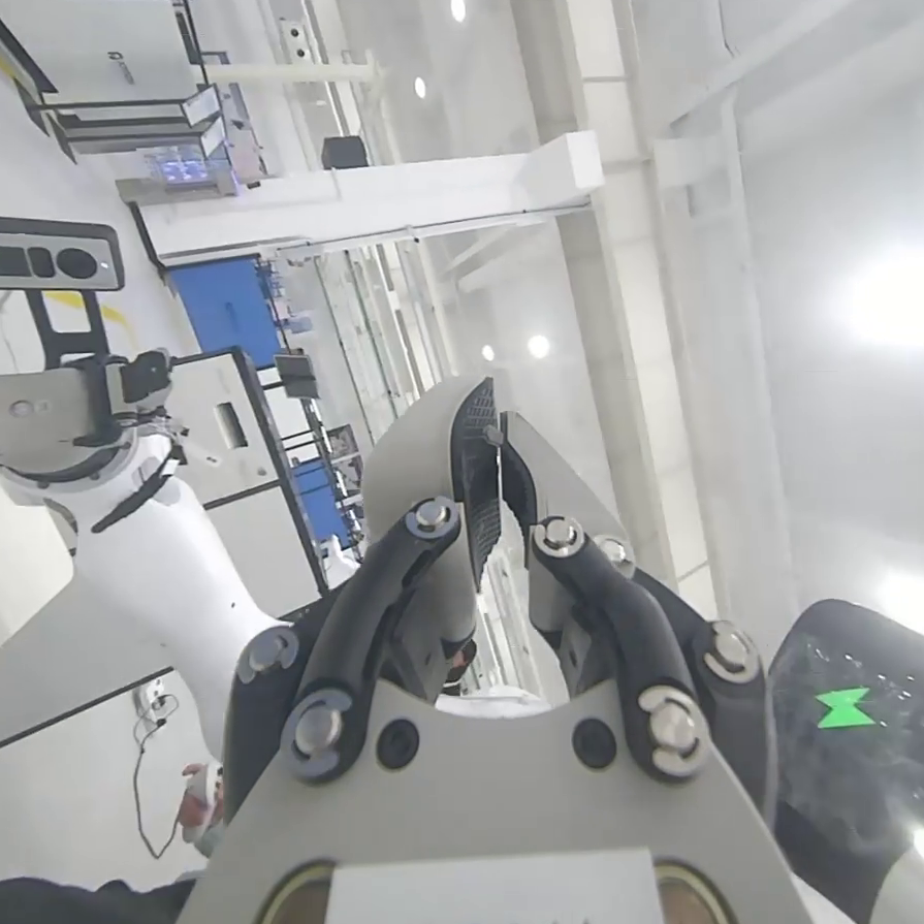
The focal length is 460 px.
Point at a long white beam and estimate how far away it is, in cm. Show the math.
Position in the image: (326, 210)
Edges: (150, 237), (602, 169)
Size in the image = sqrt((602 - 150)^2 + (237 - 169)^2) = 457 px
Physical size ≈ 305.8 cm
Depth = focal length * physical size / size in the image = 460 * 305.8 / 457 = 307.8 cm
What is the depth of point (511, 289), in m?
4.009
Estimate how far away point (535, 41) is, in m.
3.069
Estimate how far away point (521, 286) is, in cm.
388.3
